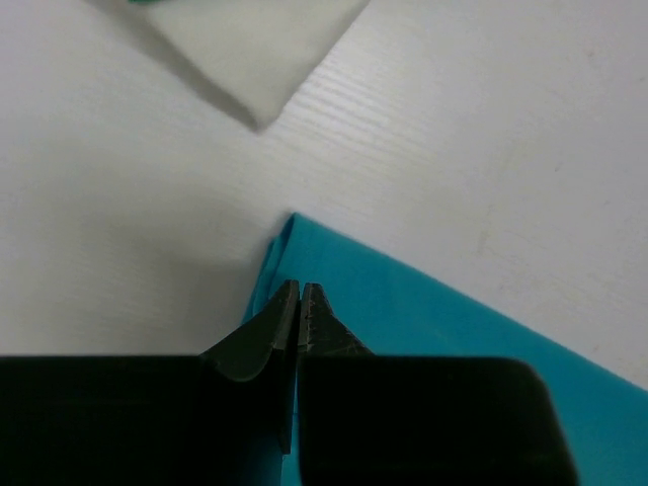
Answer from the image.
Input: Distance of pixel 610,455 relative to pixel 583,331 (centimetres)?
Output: Straight line: 10.5 centimetres.
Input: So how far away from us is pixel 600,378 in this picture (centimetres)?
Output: 26.0 centimetres.
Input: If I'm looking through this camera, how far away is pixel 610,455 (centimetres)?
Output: 27.8 centimetres from the camera.
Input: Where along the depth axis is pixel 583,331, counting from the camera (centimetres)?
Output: It's about 24.9 centimetres away.
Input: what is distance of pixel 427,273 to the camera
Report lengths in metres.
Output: Approximately 0.216 metres.
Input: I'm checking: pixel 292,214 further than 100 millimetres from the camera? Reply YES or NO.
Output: YES.
